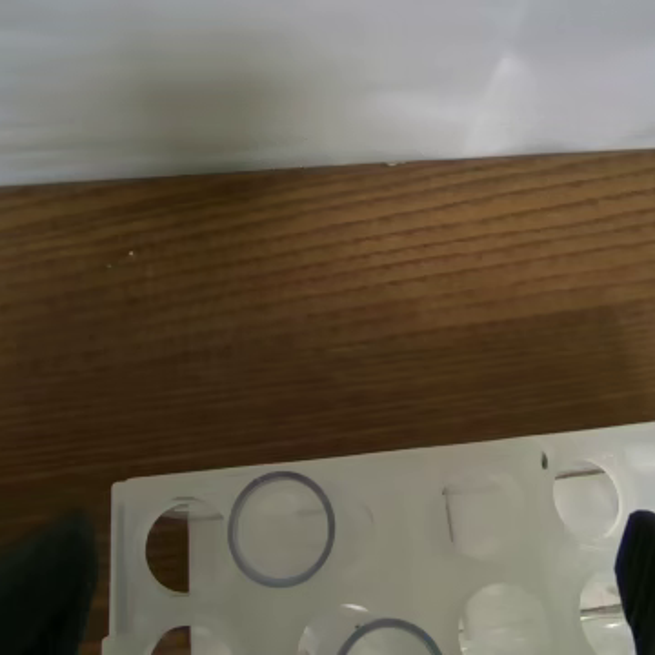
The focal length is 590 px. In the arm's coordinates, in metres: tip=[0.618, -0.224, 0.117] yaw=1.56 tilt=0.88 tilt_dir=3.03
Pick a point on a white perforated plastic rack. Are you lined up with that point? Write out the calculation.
White perforated plastic rack: pixel (424, 552)
Spot straight below the gripper: (343, 554)
Offset right in the picture ≈ 0.018 m
Offset up in the picture ≈ 0.001 m
Picture right, in the arm's axes = (cos(yaw), sin(yaw)) = (cos(1.56), sin(1.56)) = (0.011, 1.000)
Picture up, in the arm's axes = (-sin(yaw), cos(yaw)) = (-1.000, 0.011)
Move = offset right · picture right + offset up · picture up = 0.018 · (0.011, 1.000) + 0.001 · (-1.000, 0.011) = (-0.001, 0.018) m
Target = tip + move = (0.618, -0.224) + (-0.001, 0.018) = (0.617, -0.206) m
Distance to move = √((-0.001)² + 0.018²) = 0.018 m
Lined up (within 0.02 m)? 0.018 < 0.02, so yes
